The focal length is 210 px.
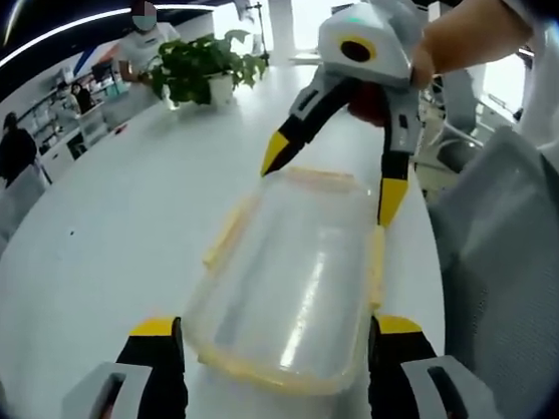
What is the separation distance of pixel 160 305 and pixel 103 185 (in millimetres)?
384

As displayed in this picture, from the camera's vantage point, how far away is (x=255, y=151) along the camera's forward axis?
38.7 centimetres

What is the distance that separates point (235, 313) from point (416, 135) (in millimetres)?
204

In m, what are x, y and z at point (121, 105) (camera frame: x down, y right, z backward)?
(-1.350, -1.976, -1.908)

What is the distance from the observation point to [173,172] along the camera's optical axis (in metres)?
0.36

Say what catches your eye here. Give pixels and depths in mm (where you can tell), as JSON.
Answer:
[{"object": "grey chair", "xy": [516, 279]}, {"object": "white table", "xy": [119, 229], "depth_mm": 266}]

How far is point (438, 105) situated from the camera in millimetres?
2692

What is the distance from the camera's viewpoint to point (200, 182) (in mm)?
329

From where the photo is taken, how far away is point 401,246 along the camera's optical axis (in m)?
0.22

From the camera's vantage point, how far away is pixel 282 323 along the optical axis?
15.0cm

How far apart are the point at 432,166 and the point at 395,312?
1994mm

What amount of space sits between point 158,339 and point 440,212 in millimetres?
330

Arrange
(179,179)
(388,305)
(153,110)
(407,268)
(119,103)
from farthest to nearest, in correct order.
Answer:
(119,103) → (153,110) → (179,179) → (407,268) → (388,305)

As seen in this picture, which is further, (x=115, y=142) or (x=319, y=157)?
(x=115, y=142)

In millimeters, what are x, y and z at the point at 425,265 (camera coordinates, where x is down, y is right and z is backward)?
(61, 165, -194)

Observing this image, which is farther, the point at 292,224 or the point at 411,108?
the point at 292,224

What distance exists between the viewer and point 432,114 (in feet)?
8.66

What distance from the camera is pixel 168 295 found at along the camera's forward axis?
0.19 metres
